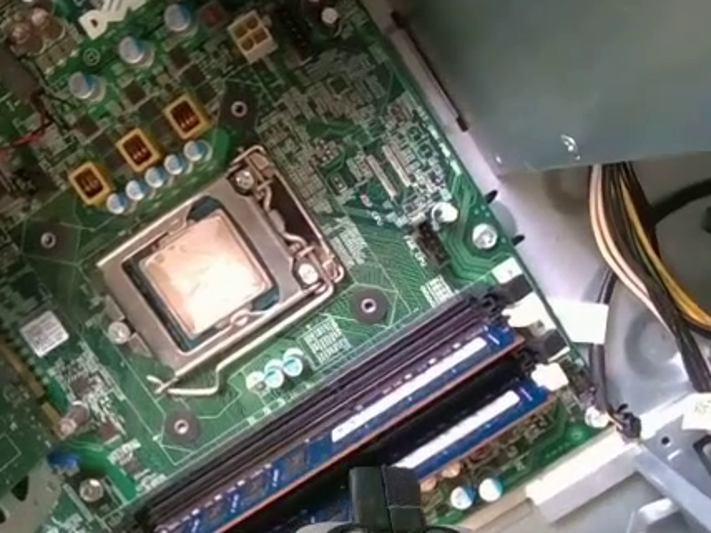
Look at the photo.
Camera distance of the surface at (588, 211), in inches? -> 8.8
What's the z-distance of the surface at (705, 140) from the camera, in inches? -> 3.8
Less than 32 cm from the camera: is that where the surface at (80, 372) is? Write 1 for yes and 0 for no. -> 1
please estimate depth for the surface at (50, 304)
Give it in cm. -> 21.1
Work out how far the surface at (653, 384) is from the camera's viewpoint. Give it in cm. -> 23.3
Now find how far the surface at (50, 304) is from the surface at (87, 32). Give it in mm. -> 87
